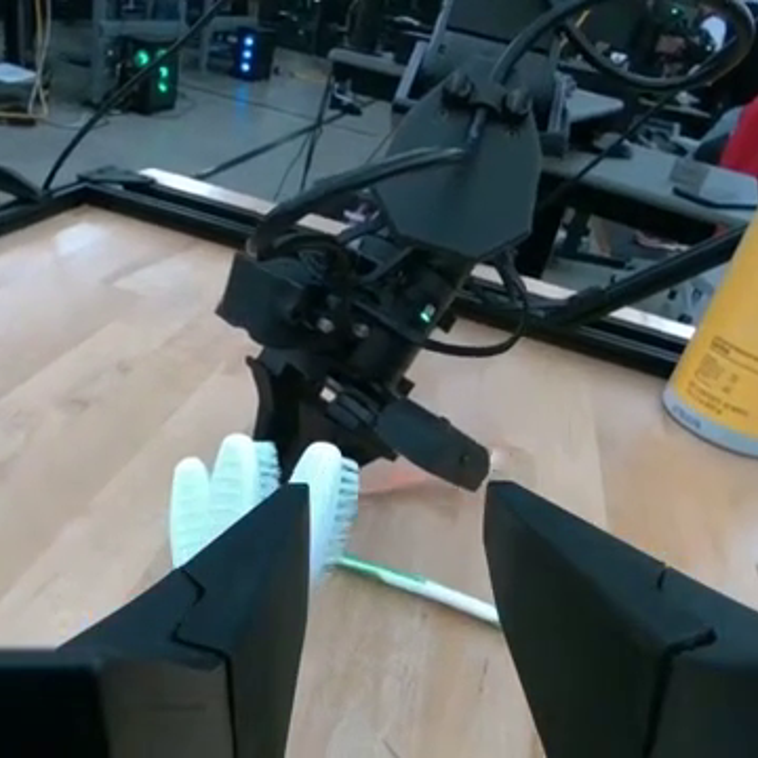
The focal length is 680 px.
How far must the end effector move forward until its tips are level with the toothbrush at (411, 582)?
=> Along where the gripper points, the separation between its tips and the toothbrush at (411, 582) is 0.193 m.
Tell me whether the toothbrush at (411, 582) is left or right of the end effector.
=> In the photo, the toothbrush at (411, 582) is found to the right of the gripper.
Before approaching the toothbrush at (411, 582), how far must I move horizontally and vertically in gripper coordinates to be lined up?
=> The sideways and vertical offset from the gripper's axis to the toothbrush at (411, 582) is 0.030 m to the right and 0.155 m down.
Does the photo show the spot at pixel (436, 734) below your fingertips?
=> Yes.
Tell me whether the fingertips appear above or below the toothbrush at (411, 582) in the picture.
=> In the picture, the fingertips are above the toothbrush at (411, 582).
